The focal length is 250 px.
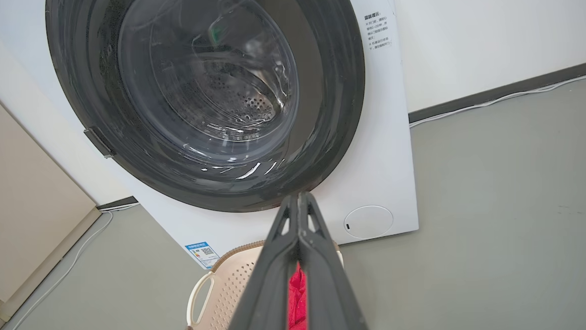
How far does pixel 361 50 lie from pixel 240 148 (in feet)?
0.909

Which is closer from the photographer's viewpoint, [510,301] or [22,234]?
[510,301]

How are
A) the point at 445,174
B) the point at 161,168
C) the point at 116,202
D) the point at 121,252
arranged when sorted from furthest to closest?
the point at 116,202, the point at 121,252, the point at 445,174, the point at 161,168

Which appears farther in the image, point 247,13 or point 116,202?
point 116,202

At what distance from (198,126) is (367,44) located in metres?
0.336

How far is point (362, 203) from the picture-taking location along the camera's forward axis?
53.6cm

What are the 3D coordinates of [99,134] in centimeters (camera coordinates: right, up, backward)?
(-35.2, 5.5, -44.4)

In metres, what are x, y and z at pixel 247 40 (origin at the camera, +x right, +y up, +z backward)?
(-0.071, 0.197, -0.385)

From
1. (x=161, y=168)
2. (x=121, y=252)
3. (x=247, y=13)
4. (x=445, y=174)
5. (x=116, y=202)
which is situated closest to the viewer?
(x=247, y=13)

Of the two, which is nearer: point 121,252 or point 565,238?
point 565,238

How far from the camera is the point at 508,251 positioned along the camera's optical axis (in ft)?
1.583

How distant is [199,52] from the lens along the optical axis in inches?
16.17

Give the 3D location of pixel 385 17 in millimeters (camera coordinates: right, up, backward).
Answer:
(124, 199, -325)

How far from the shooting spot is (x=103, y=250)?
1.133 metres

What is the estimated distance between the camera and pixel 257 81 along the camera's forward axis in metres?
0.433

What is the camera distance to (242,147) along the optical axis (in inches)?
18.88

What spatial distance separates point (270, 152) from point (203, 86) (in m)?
0.171

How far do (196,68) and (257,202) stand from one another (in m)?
0.275

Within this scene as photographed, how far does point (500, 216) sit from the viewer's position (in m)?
0.544

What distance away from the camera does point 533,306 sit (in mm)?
401

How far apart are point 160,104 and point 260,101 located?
0.615 ft

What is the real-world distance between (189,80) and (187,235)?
0.403m

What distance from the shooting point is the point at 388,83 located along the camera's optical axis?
1.238 ft
